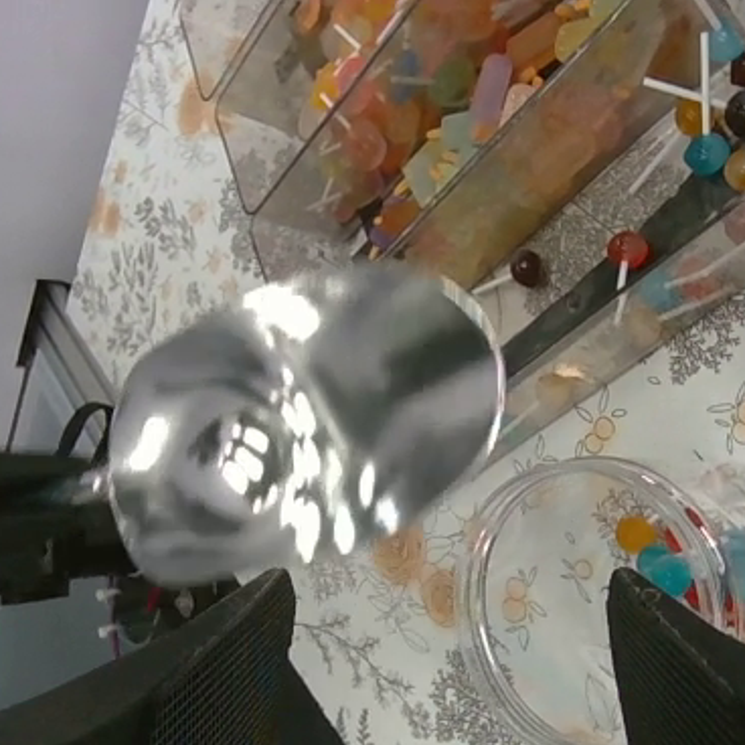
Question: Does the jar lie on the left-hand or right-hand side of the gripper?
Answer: right

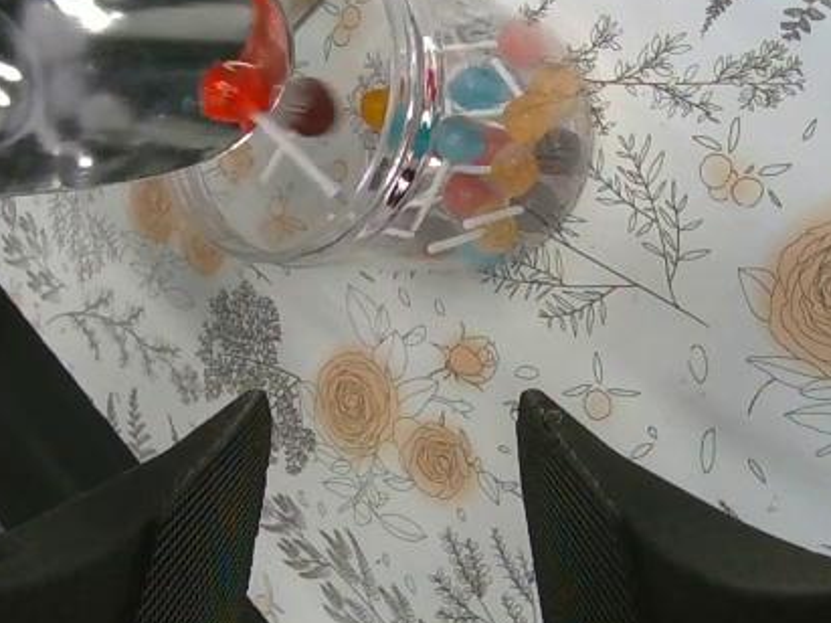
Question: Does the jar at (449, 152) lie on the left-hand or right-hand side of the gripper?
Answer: right

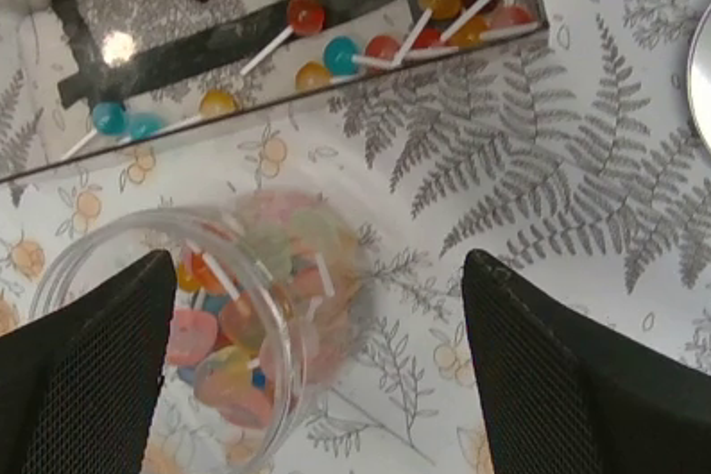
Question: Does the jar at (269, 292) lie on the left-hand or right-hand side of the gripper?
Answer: left

